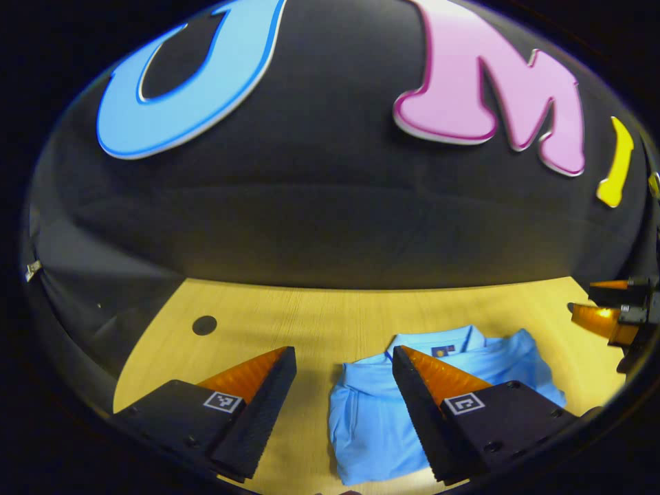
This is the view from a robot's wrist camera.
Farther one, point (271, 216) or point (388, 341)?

point (388, 341)

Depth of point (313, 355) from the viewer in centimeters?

30.9 centimeters

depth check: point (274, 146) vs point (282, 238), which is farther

point (282, 238)

